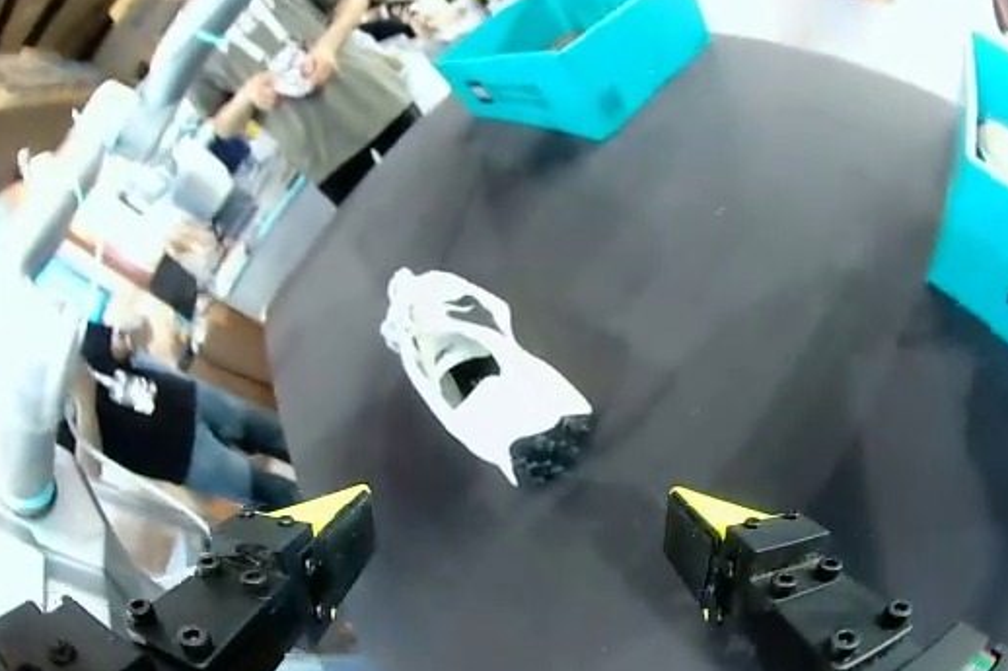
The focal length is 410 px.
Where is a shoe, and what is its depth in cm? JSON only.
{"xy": [516, 413], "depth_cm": 26.8}
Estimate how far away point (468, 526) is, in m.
0.354
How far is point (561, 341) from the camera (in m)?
0.388
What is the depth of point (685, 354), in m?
0.317
